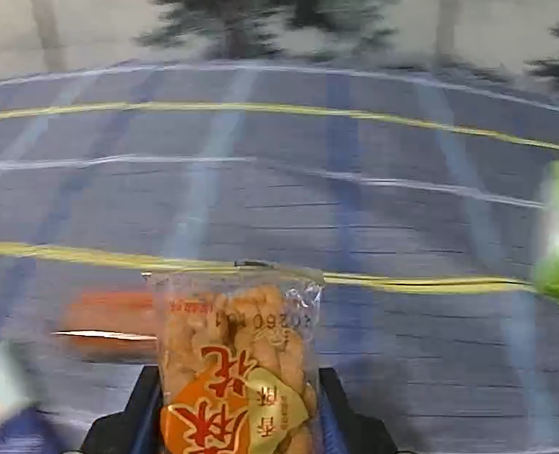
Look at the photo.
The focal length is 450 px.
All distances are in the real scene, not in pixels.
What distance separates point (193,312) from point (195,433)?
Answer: Around 3.3 centimeters.
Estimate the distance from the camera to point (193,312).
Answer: Around 11.4 centimeters.
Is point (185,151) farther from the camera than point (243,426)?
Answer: yes
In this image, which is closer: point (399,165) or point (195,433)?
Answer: Closer: point (195,433)
